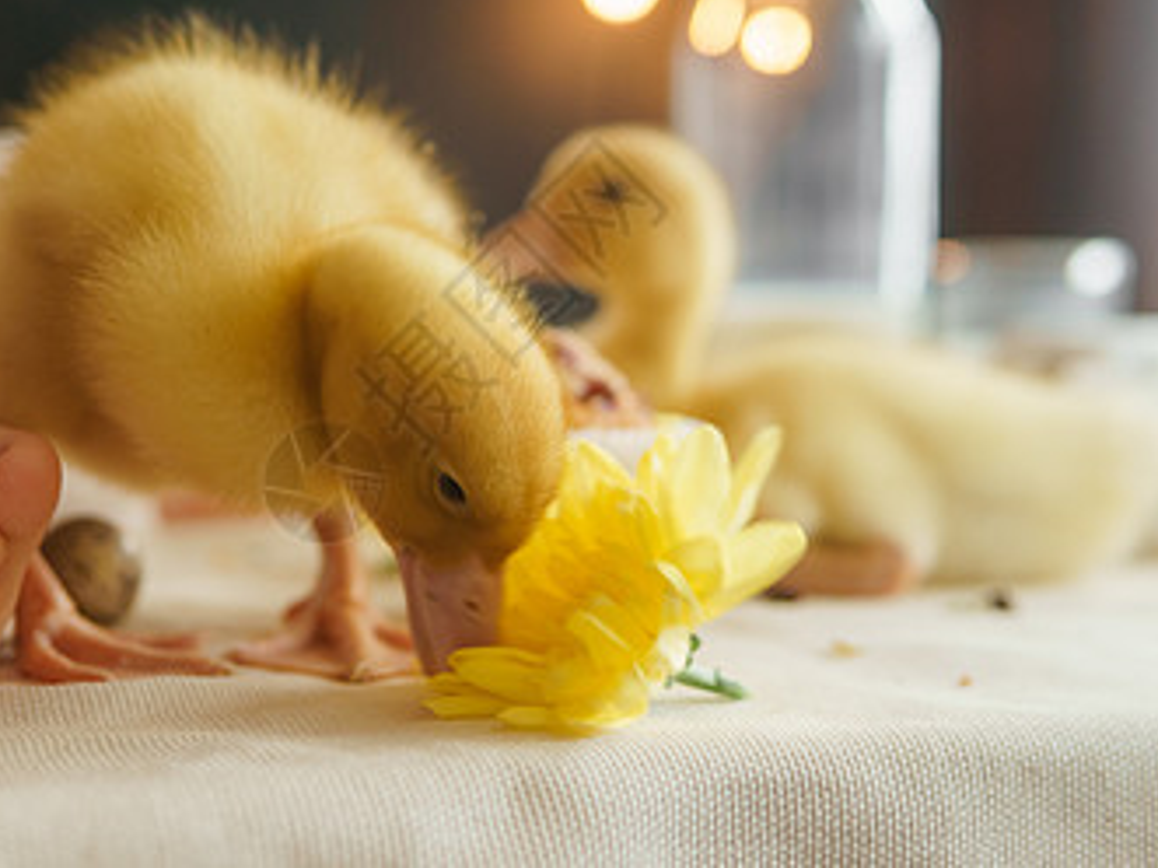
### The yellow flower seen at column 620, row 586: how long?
Probably 6.0 cm.

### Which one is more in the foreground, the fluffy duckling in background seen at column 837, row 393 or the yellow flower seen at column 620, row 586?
It's the yellow flower.

